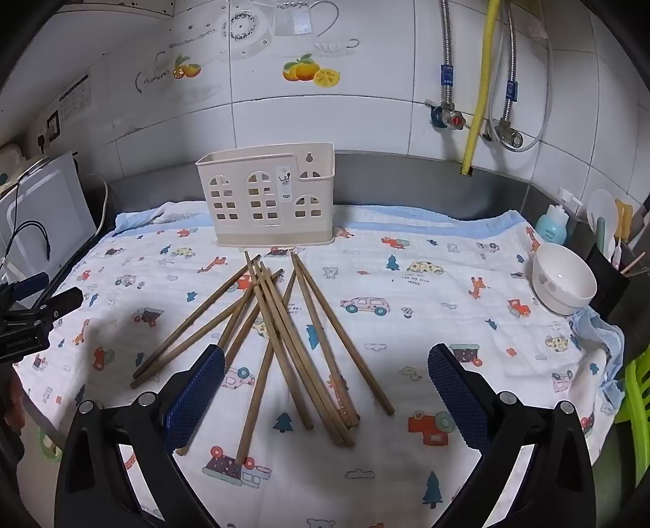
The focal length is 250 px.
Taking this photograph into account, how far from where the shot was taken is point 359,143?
413mm

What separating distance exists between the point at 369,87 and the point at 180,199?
1.442 feet

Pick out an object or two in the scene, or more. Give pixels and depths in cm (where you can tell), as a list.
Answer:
- crumpled blue cloth (601, 337)
- beige plastic utensil holder (268, 199): 32.6 cm
- white bowl (563, 284)
- blue soap bottle (553, 223)

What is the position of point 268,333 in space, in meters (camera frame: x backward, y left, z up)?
(-0.251, 0.058, -0.059)

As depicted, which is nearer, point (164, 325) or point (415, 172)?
point (164, 325)

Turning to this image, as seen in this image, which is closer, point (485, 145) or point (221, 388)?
point (221, 388)

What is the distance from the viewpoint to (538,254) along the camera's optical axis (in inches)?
10.74

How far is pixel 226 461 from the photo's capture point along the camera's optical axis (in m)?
0.15

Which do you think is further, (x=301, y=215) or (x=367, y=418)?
(x=301, y=215)

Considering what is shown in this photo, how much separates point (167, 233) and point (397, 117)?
48.9 centimetres

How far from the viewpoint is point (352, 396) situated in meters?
0.20

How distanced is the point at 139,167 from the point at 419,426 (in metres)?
0.69

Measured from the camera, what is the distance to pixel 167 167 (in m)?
0.42

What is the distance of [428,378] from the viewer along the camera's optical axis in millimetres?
209

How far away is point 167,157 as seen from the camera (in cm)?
42.0

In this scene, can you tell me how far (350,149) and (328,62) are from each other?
17.6cm

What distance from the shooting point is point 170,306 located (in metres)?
0.28

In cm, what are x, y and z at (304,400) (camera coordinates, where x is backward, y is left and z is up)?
(-19.8, 1.7, -10.8)
